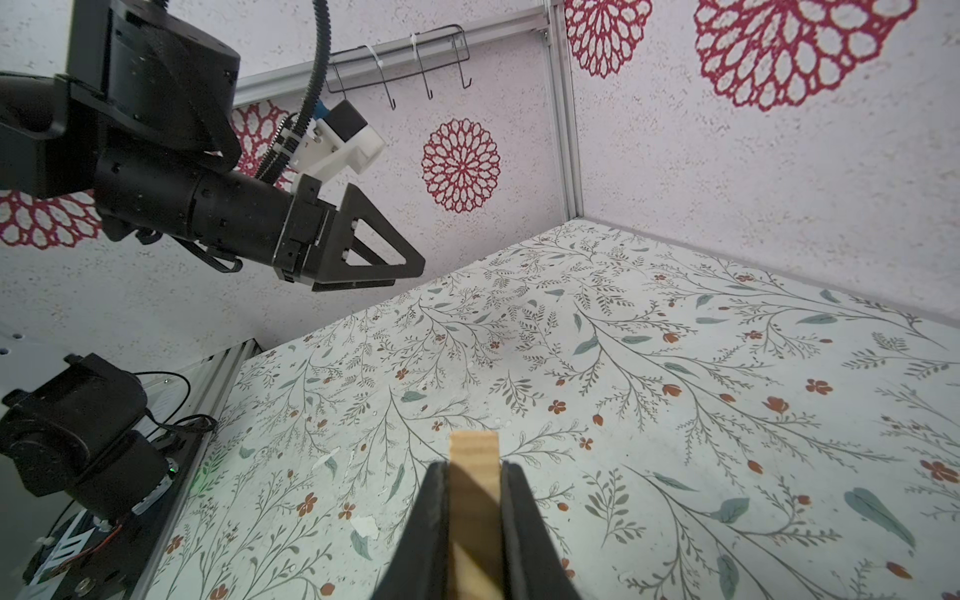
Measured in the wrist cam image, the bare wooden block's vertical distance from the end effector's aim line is 1.1 centimetres up.
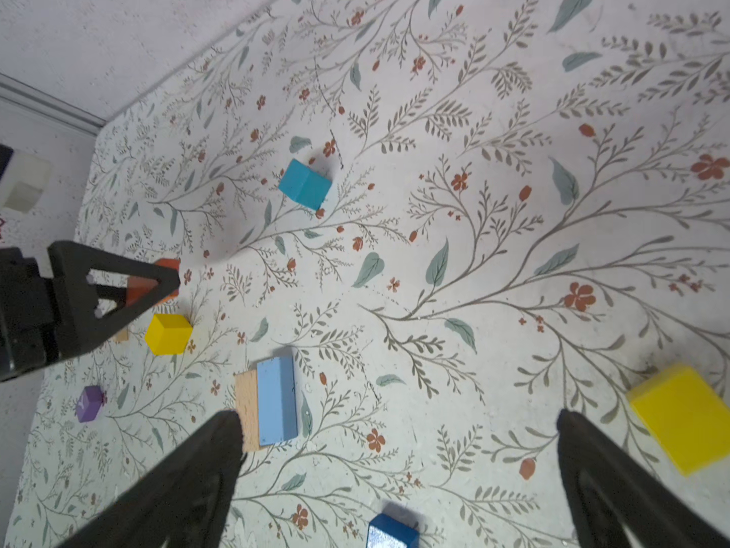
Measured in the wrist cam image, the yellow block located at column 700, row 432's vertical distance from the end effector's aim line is 4.0 centimetres down.
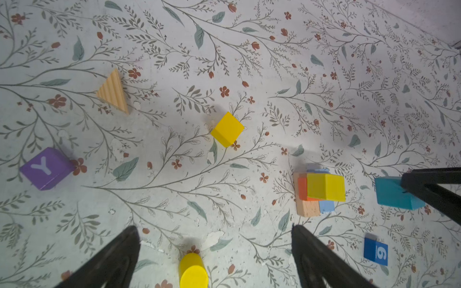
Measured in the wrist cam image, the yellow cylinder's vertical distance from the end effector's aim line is 10.2 centimetres down.
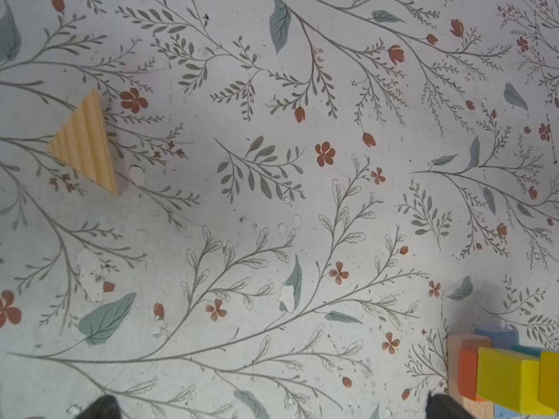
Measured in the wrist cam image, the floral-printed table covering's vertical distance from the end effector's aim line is 3.0 centimetres up.
